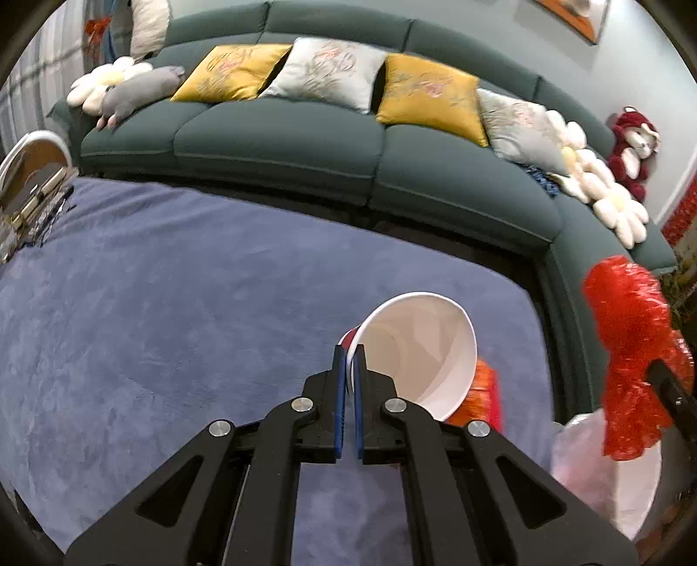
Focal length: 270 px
From the viewpoint of this photo, the smaller orange wrapper at (479, 392) is 21.0 cm away.
As for point (319, 500) and the desk at (174, 304), the farther away is the desk at (174, 304).
Looking through the camera, point (367, 166) is about 72.9 cm away.
Of point (412, 328) and point (241, 239), the one nearer the lens is point (412, 328).
In camera coordinates, point (428, 279) has a depth of 34.9 cm.
